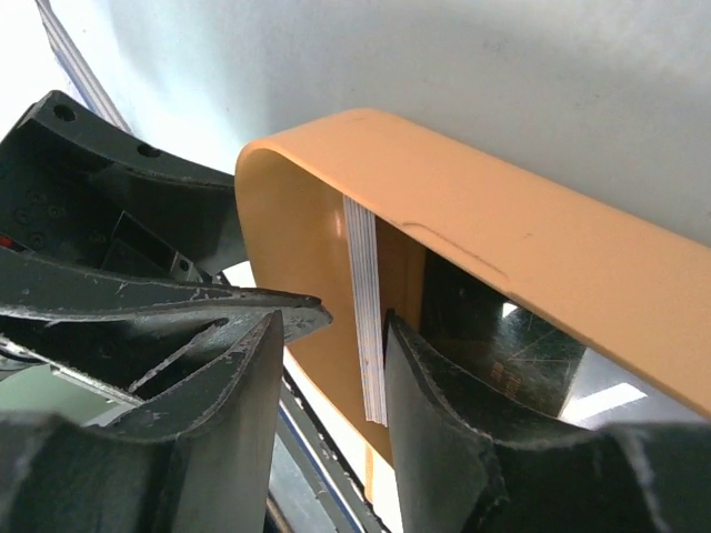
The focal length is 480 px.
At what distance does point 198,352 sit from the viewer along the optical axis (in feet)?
0.570

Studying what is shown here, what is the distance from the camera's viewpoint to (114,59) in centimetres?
37.8

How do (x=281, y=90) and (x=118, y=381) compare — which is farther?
(x=281, y=90)

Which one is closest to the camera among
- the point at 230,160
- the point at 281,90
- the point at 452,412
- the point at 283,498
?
the point at 452,412

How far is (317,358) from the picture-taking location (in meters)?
0.187

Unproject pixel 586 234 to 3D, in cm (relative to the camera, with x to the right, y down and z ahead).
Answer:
(4.4, -0.6, 9.3)

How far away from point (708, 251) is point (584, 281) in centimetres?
3.0

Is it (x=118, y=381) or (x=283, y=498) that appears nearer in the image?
(x=118, y=381)

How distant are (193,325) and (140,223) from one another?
0.067 meters

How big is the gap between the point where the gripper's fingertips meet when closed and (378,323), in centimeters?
1.4

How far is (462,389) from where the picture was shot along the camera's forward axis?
0.291 ft

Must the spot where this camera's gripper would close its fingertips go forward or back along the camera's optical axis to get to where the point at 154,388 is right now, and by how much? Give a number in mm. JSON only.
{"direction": "forward", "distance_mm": 23}

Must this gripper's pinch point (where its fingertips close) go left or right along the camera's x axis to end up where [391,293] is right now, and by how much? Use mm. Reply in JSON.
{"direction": "right", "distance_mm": 18}

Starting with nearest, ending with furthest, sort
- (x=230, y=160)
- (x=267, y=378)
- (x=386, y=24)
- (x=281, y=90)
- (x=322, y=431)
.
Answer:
1. (x=267, y=378)
2. (x=386, y=24)
3. (x=281, y=90)
4. (x=230, y=160)
5. (x=322, y=431)

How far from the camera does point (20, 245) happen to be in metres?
0.163

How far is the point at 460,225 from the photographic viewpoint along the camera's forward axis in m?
0.095

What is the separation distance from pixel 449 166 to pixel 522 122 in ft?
0.066

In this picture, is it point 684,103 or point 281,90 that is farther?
point 281,90

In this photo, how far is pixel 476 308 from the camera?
0.144 meters

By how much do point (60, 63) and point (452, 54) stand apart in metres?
0.621

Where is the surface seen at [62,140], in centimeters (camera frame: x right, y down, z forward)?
(-11.0, -4.7, 17.4)

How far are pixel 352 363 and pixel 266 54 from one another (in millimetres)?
130

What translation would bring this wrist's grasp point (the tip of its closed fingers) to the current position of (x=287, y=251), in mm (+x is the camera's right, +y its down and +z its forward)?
(-19, -23, 31)

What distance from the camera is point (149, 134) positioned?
39.2 cm

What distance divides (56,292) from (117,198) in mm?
62

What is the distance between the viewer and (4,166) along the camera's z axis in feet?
0.542

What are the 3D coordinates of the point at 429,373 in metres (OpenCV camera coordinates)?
(0.015, 0.021, 0.095)
